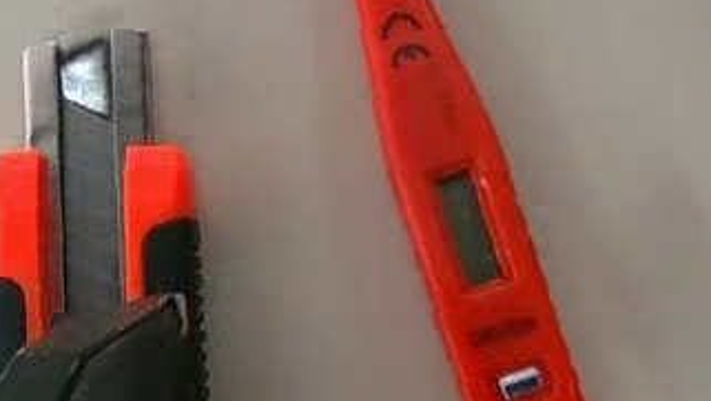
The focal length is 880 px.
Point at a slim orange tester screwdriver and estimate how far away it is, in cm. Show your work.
Location: (452, 189)
Edge pixels: (389, 165), (492, 131)
Span in pixels = sqrt((492 - 389)**2 + (165 - 131)**2) = 108 px
Actual span ~ 1.7 cm
Depth = focal length * actual span / span in pixels = 880 * 1.7 / 108 = 13.9 cm
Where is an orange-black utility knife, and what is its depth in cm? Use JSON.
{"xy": [100, 253], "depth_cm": 13.1}
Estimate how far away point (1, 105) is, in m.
0.136
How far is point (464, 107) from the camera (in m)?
0.133
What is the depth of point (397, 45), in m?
0.134
